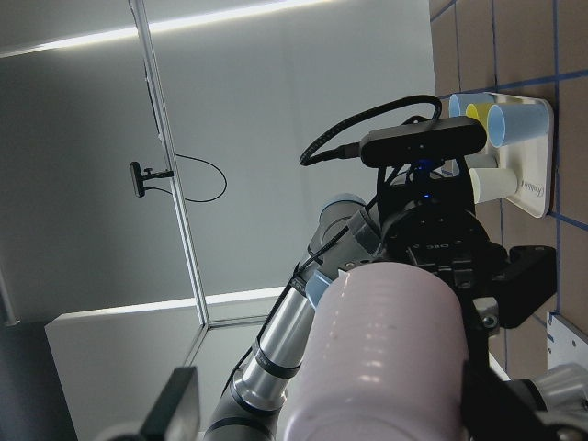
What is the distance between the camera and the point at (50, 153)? 2.341 m or so.
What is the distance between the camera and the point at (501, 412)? 0.118 m or so.
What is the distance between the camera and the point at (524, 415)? 0.110 m or so.
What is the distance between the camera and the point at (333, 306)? 0.178 m or so.
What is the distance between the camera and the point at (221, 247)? 2.437 m or so.
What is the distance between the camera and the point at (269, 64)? 2.136 m or so.
